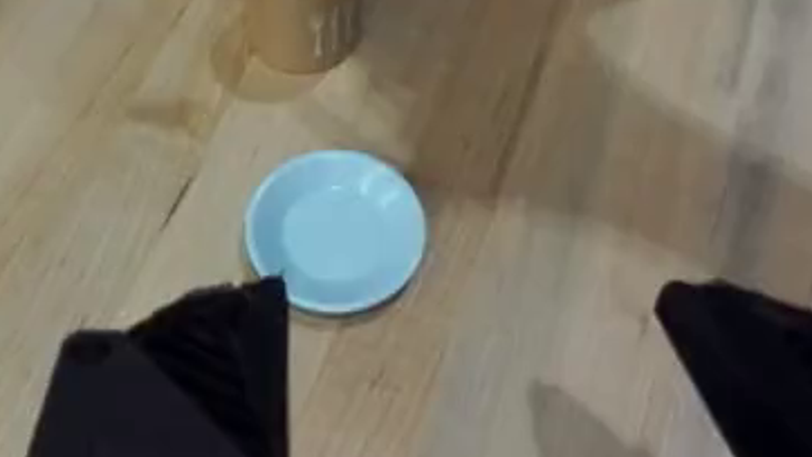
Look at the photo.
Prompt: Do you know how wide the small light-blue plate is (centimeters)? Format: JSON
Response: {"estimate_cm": 7.9}

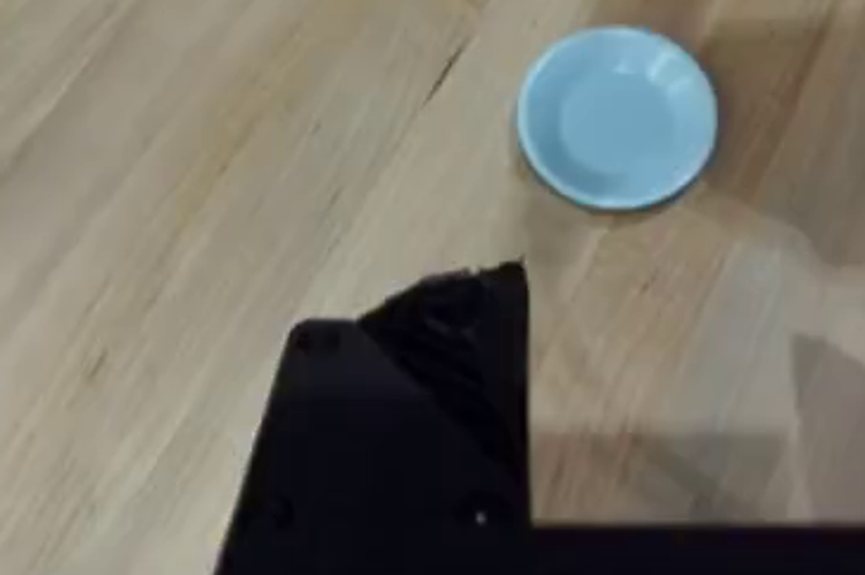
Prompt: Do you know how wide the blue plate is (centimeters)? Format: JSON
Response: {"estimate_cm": 7.9}

